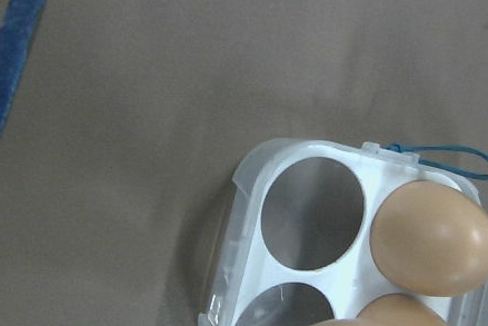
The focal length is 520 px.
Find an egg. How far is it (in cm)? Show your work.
Pixel: (434, 239)
Edges: (418, 291), (452, 188)
Size in the image = sqrt((452 - 418)**2 + (291 - 188)**2) = 108 px
Real size ~ 4.1 cm
Depth = focal length * real size / size in the image = 520 * 4.1 / 108 = 19.7 cm
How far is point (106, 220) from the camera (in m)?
0.19
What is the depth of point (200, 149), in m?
0.20
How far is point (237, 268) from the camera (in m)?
0.18
